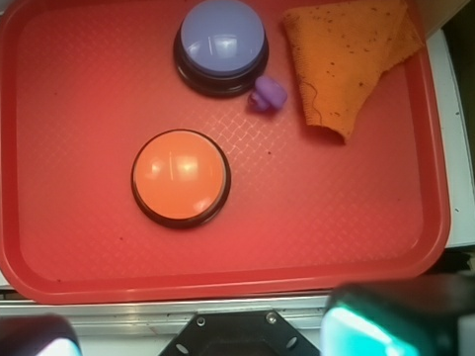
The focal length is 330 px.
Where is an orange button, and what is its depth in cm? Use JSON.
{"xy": [182, 177], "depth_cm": 27.0}
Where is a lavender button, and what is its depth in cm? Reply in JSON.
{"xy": [221, 38], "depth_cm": 27.5}
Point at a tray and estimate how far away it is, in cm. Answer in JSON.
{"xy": [36, 234], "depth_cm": 29.5}
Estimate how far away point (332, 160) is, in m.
0.304
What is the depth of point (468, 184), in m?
0.305
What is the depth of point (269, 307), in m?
0.290
